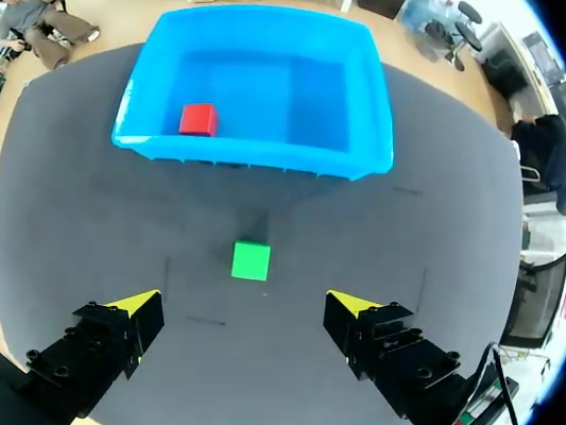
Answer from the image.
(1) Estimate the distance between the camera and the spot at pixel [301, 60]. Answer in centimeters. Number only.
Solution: 22.7
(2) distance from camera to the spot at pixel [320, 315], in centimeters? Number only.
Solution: 21.7
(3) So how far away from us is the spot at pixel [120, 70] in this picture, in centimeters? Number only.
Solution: 20.7
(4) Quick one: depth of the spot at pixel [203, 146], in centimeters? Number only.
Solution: 14.4
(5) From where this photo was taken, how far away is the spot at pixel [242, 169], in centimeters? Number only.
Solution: 21.7
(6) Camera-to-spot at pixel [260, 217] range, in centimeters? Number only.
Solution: 21.6
